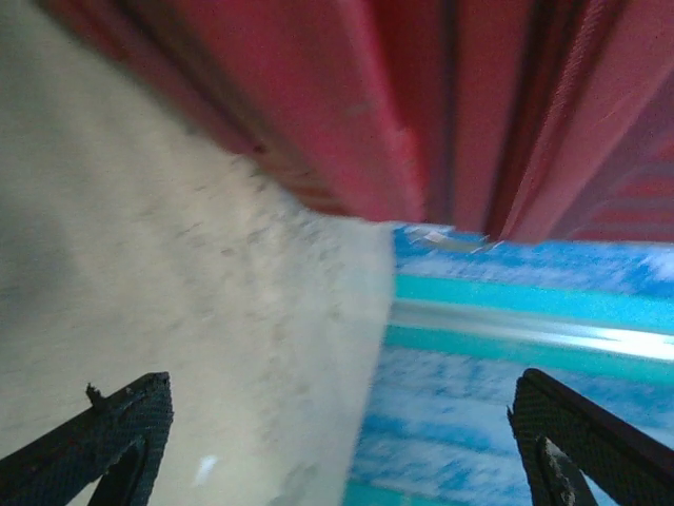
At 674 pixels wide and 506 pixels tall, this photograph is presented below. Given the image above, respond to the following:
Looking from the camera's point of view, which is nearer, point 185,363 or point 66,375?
point 66,375

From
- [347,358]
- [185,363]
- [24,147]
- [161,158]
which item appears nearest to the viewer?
[24,147]

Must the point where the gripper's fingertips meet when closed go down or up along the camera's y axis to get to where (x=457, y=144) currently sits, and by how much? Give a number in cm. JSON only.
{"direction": "up", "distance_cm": 6.6}

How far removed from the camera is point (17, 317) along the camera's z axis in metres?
0.108

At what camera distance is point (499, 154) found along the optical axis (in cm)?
12.6

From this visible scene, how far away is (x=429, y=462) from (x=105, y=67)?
60.9 cm

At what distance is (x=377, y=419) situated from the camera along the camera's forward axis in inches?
25.18

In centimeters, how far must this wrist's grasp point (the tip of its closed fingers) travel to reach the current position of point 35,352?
8.8

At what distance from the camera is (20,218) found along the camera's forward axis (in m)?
0.107

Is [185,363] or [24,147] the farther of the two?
[185,363]

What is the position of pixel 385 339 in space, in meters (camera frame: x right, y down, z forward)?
(0.087, 0.160, 0.762)

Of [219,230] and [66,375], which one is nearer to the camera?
[66,375]

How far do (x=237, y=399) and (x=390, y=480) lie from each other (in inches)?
16.90

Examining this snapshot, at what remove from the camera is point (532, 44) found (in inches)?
3.12

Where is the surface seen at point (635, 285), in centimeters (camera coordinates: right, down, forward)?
(47.0, 5.0, 64.5)

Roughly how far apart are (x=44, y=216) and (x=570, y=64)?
13.5 cm

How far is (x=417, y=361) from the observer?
2.355ft

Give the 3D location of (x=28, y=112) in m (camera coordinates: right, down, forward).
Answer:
(-0.081, -0.037, 0.106)

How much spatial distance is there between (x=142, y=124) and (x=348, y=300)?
325mm

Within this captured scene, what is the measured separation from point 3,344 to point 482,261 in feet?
2.184

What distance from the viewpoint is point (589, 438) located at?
0.220ft

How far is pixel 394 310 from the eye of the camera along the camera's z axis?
78.3cm

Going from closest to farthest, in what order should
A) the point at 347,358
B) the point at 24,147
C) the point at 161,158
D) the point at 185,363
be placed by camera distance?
the point at 24,147, the point at 161,158, the point at 185,363, the point at 347,358

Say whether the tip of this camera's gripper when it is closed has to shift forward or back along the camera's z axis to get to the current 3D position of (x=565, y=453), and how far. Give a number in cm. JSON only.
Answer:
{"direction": "back", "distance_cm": 2.1}

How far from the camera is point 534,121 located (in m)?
0.105

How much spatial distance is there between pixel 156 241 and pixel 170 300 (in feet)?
0.085

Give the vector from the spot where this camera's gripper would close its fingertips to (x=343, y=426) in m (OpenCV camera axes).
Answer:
(0.005, 0.169, 0.384)
